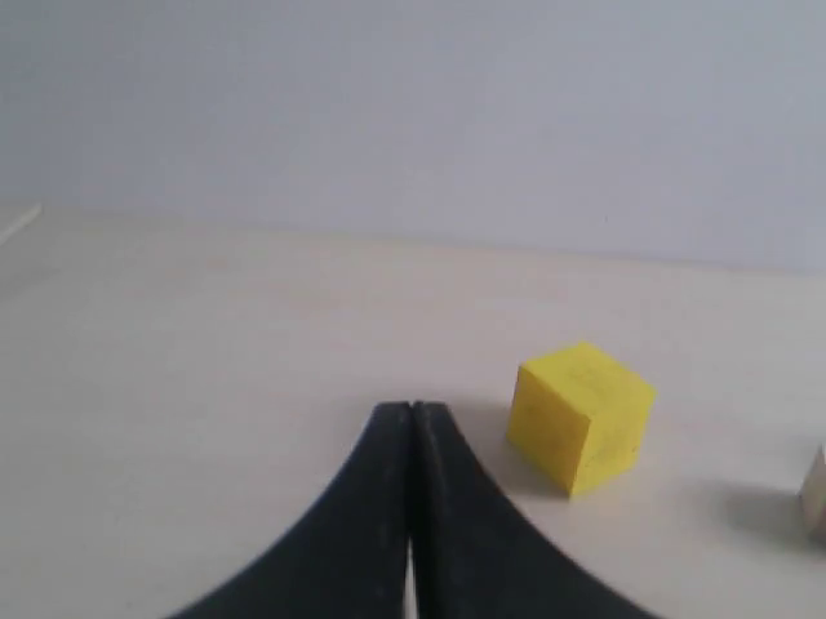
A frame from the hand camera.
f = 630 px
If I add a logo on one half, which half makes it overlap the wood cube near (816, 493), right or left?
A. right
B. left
A
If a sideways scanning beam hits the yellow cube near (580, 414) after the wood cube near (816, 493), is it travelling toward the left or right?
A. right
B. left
B
